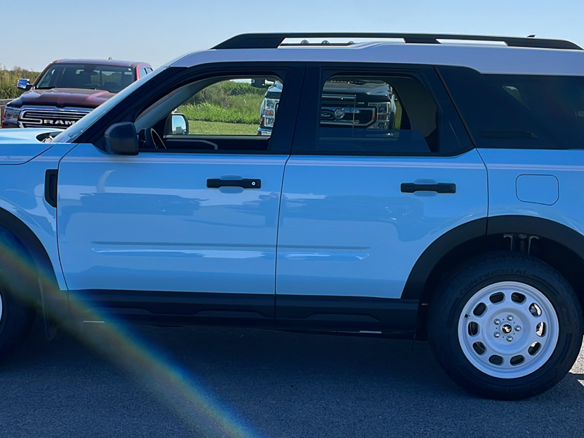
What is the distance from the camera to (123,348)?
590cm

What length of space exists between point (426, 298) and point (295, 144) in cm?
118

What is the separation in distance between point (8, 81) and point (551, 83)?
3815 cm

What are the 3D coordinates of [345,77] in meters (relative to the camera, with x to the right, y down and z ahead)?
(0.31, -0.82, 5.40)

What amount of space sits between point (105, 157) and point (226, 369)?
4.89ft

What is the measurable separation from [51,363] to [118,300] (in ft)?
2.26

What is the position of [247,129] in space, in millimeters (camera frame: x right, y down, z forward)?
(-292, -588, 6023)

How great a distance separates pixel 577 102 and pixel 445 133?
760mm

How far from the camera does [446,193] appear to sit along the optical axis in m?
5.14

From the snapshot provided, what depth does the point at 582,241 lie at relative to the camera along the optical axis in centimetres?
521

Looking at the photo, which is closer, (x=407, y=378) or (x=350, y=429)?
(x=350, y=429)

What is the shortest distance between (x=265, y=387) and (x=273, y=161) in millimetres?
1309

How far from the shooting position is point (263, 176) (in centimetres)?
514

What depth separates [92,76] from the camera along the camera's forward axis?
16.4 m

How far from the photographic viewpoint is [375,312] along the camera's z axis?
5.21 m

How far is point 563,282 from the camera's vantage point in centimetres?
525

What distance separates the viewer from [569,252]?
5.36 meters

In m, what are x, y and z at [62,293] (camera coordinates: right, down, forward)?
(-1.32, 0.43, 5.23)

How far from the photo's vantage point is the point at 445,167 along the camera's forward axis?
16.9 feet
